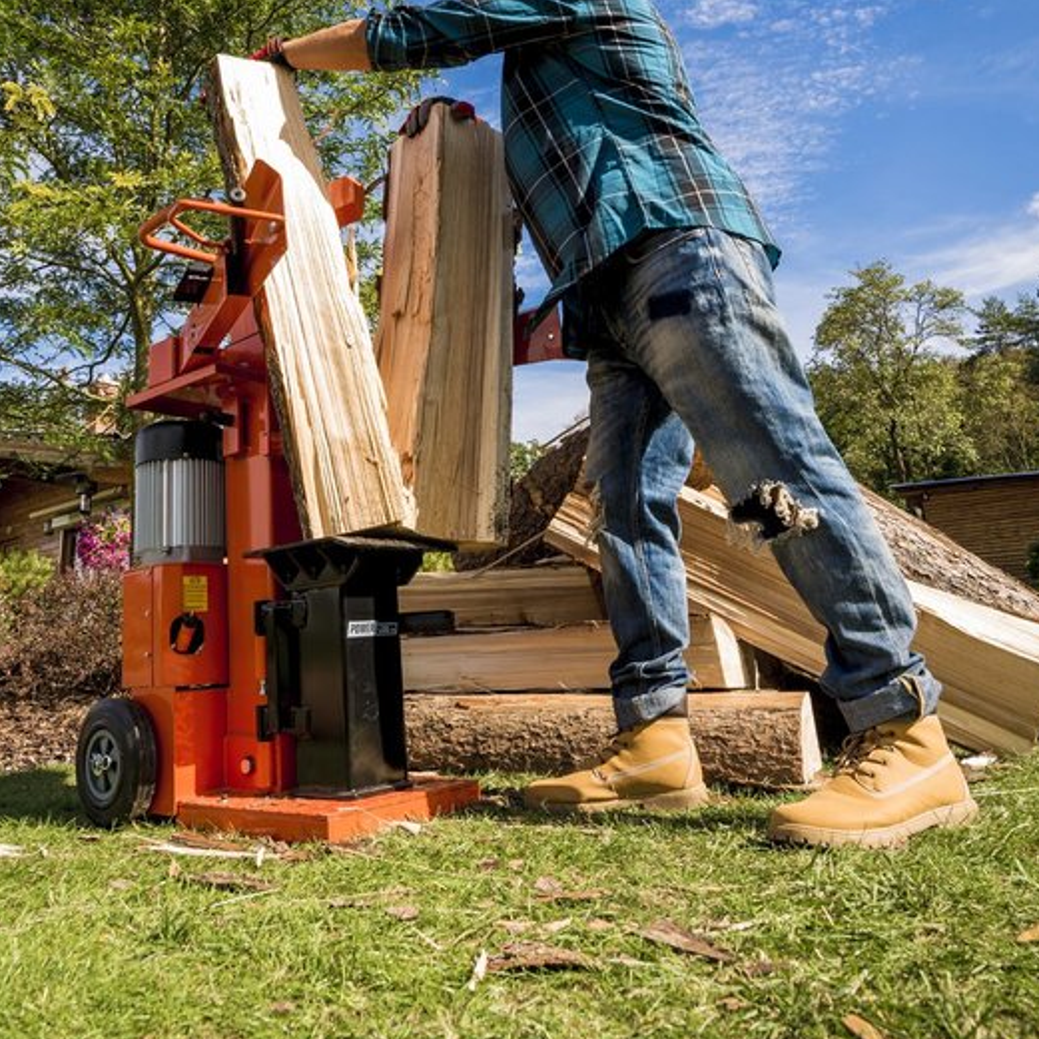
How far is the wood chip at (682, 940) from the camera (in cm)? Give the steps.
Endpoints: (645, 926), (733, 962)
Actual size ≈ 12.8 cm
Size in pixels = √((733 - 645)² + (962 - 926)²) = 95 px
Focal length ≈ 910 px
Depth = focal length × actual size / size in pixels = 910 × 12.8 / 95 = 122.6 cm
